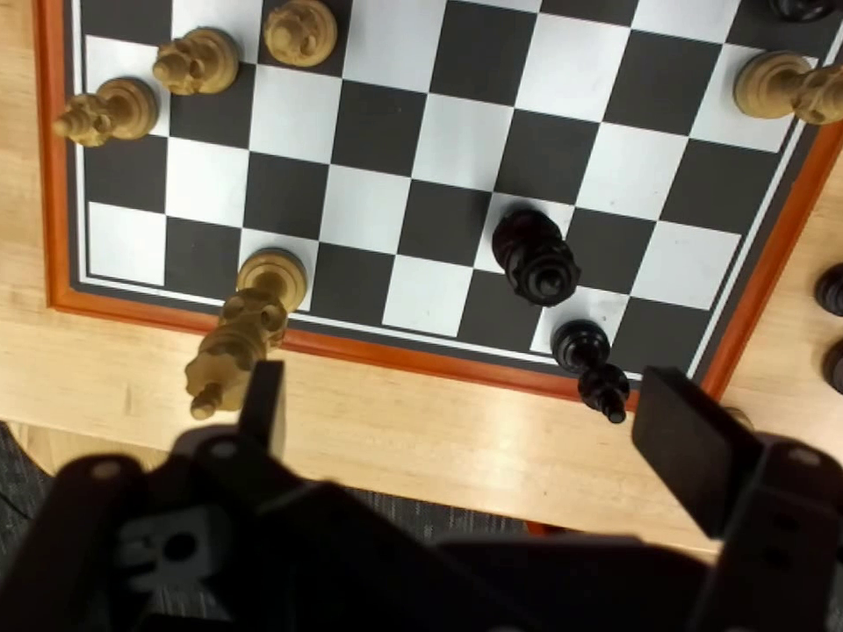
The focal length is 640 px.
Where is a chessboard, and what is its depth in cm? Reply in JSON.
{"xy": [362, 206], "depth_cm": 32.1}
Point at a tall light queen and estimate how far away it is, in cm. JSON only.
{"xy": [249, 333], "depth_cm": 26.2}
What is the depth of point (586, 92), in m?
0.289
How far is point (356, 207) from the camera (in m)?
0.322
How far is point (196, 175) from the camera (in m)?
0.322
